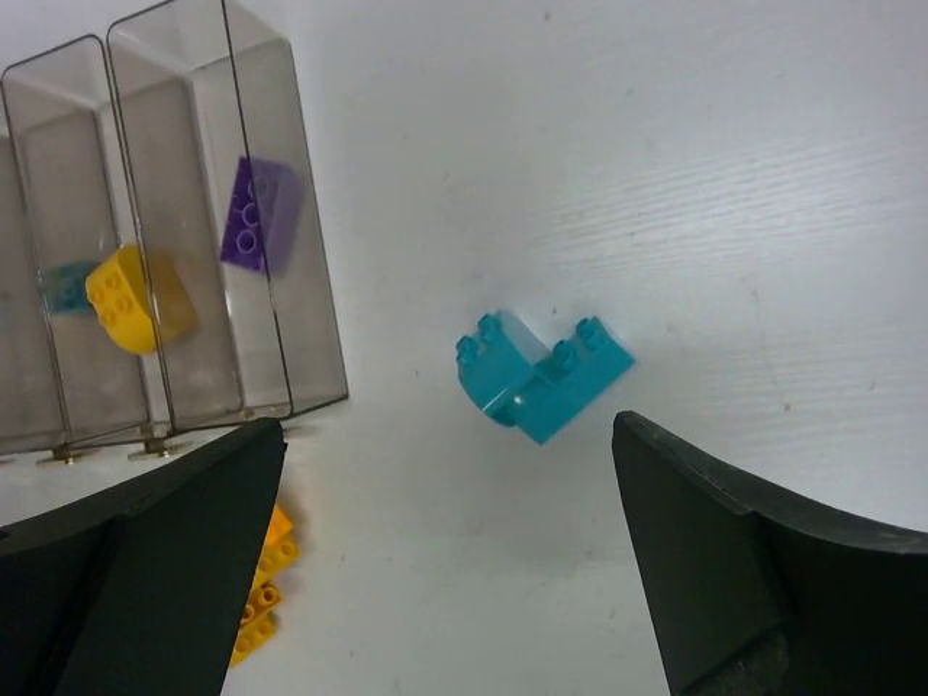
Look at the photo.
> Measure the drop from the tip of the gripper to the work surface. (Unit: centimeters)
17.1 cm.
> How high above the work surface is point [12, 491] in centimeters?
0.0 cm.
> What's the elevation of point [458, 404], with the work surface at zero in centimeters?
0.0 cm.
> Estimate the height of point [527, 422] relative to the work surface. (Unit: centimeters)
3.6 cm.
